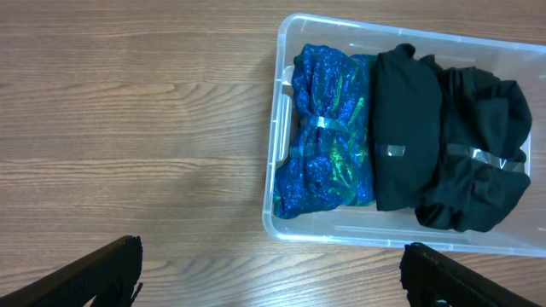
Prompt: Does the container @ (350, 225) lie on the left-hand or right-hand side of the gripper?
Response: Right, I think.

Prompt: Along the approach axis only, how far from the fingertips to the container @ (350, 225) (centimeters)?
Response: 28.8 cm from the fingertips.

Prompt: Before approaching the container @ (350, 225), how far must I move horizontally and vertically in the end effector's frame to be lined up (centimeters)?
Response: It's 12.4 cm to the right and 23.4 cm down in the gripper's frame.

